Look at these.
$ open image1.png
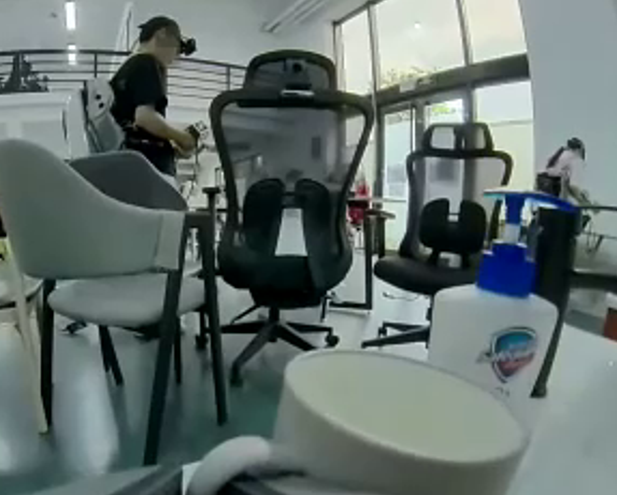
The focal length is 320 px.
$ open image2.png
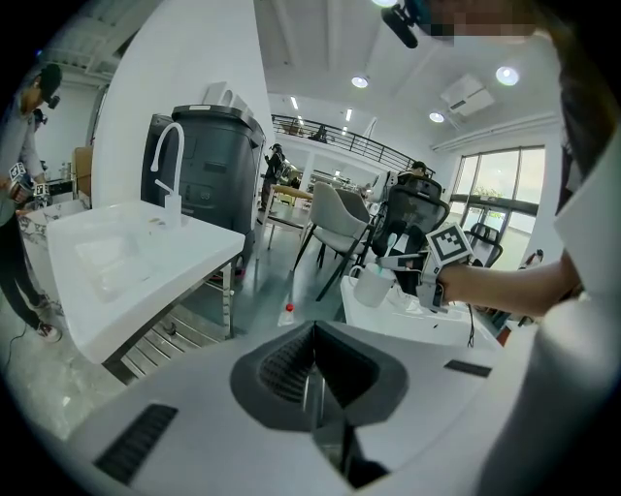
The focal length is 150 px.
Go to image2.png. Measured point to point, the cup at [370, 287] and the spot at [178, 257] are 18 inches apart.
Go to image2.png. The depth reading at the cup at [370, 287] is 13 inches.
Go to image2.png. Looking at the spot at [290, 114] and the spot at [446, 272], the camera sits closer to the spot at [446, 272].
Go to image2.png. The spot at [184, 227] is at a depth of 15 inches.
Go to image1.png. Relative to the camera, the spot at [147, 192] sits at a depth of 34 inches.
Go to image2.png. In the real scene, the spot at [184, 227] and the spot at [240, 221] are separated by 21 inches, point to point.
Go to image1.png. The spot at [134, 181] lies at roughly 33 inches from the camera.
